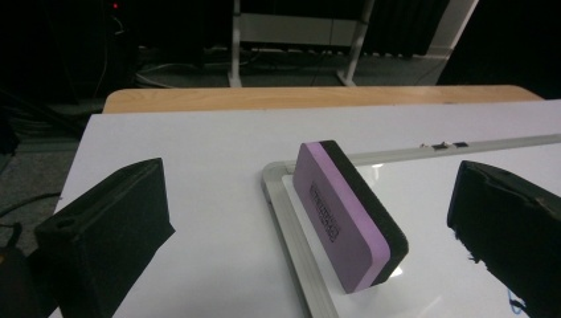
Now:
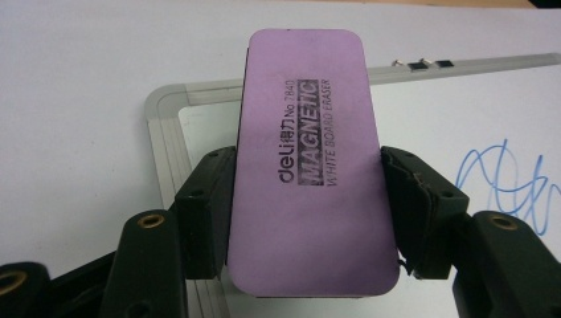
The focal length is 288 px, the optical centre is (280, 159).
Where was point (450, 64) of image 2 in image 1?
[465, 145]
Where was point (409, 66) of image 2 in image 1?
[433, 147]
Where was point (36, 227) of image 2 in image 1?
[209, 242]
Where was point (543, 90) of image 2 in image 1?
[550, 162]
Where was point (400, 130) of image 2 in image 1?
[431, 190]
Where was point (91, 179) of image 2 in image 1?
[234, 217]
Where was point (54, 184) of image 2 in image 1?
[215, 219]
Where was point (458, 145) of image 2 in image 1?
hidden
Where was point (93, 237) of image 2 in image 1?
[240, 250]
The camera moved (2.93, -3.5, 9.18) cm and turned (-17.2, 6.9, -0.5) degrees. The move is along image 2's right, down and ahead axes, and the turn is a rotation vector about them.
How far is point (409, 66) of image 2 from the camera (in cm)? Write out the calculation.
Same point in image 1: (433, 147)
Lens distortion: small
Corrected for the turn = (433, 147) rotated by (17.2, -6.9, 0.5) degrees = (399, 61)
Shift in x = 399 - 409 = -10 px
Pixels from centre = 399 - 280 = 119 px
Depth = (focal length × move right - pixels from centre × move ahead) / shift = (288 × 2.93 - 119 × 9.18) / (-10) = (843.84 - 1092.42) / (-10) = -248.58 / (-10) = 24.9 cm
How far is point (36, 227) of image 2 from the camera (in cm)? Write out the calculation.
Same point in image 1: (209, 242)
Lens distortion: small
Corrected for the turn = (209, 242) rotated by (17.2, -6.9, 0.5) degrees = (174, 154)
Shift in x = 174 - 36 = 138 px
Pixels from centre = 174 - 280 = -106 px
Depth = (focal length × move right - pixels from centre × move ahead) / shift = (288 × 2.93 - (-106) × 9.18) / 138 = (843.84 - (-973.08)) / 138 = 1816.92 / 138 = 13.2 cm
